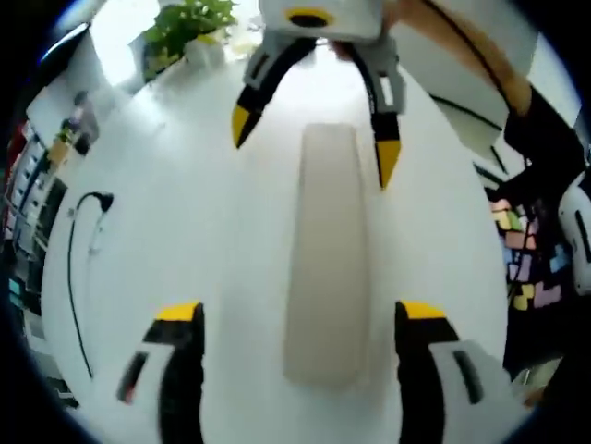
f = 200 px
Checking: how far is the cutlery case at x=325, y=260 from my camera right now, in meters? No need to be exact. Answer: Around 0.15 m
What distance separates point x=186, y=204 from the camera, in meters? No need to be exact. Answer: Around 0.19 m
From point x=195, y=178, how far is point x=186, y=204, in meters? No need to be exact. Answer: Around 0.04 m
